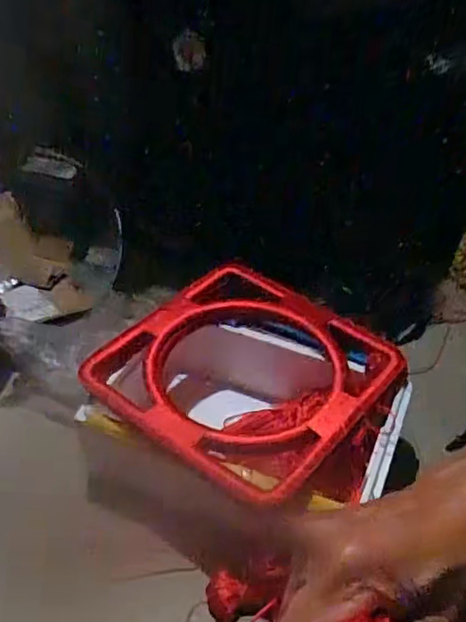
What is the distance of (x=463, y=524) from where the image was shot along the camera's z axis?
0.243 meters

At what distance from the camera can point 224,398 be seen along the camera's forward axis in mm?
946

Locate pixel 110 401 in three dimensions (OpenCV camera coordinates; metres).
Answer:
(-0.158, 0.117, 0.765)

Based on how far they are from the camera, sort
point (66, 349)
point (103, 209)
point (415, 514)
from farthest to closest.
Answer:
point (103, 209)
point (66, 349)
point (415, 514)

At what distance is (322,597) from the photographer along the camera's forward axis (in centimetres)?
21.9

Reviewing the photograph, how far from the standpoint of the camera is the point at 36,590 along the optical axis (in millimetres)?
741

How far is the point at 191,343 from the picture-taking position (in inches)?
36.23

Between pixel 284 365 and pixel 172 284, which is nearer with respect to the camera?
pixel 284 365

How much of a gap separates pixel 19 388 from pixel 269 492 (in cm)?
47.3

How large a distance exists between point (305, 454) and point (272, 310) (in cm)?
25.5

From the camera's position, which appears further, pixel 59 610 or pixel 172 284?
pixel 172 284

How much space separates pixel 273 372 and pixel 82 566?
38.9 centimetres

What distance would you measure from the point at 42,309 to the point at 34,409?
0.213 m

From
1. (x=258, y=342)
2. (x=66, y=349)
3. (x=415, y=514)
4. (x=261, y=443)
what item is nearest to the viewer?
(x=415, y=514)

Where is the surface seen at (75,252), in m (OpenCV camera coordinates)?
(-0.306, -0.110, 1.183)

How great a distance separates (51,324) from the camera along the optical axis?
99.1 centimetres

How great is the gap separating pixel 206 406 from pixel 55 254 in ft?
1.466

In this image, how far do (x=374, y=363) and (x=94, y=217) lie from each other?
0.595m

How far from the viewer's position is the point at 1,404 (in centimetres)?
91.9

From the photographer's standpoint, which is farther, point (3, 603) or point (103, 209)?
point (103, 209)

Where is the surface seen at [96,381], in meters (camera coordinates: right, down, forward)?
(-0.176, 0.092, 0.769)

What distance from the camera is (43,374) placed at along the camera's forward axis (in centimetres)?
93.9

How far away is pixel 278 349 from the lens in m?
0.894
